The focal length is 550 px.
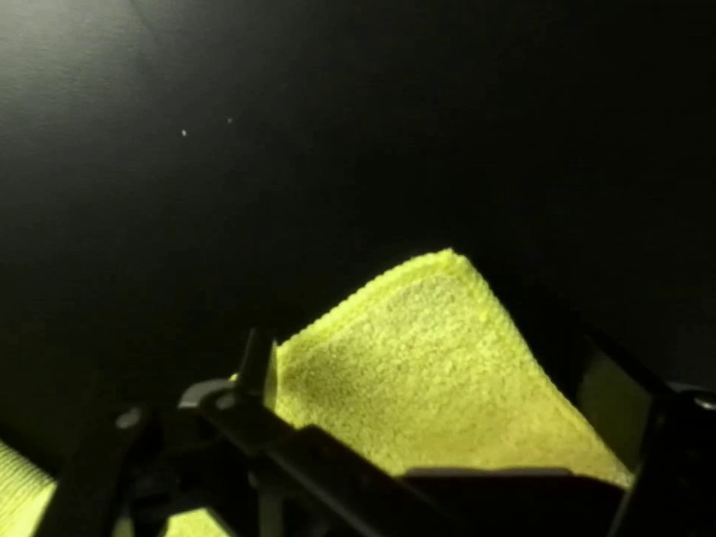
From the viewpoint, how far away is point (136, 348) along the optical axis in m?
0.176

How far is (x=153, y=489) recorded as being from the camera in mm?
107

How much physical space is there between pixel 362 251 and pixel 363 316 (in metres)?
0.020

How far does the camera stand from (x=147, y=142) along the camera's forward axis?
0.525 ft

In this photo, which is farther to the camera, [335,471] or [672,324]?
[672,324]

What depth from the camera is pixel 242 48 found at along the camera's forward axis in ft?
0.500

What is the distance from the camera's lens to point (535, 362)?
16.7 cm

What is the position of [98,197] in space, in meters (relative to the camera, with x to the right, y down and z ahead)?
(-0.081, -0.022, 0.165)

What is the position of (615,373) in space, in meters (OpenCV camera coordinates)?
(0.063, 0.026, 0.140)

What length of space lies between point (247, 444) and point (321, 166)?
3.42 inches

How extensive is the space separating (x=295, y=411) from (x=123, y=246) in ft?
0.248

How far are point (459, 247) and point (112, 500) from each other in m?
0.111

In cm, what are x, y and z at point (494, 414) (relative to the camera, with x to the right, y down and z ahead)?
(4.1, 4.4, 16.7)

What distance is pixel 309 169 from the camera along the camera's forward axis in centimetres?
15.9

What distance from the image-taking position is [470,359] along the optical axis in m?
0.167

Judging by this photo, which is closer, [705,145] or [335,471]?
[335,471]

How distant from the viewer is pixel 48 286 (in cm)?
17.3

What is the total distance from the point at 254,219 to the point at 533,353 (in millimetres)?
93

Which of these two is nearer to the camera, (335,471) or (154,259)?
(335,471)

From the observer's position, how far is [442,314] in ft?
0.539

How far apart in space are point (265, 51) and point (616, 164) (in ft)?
0.332
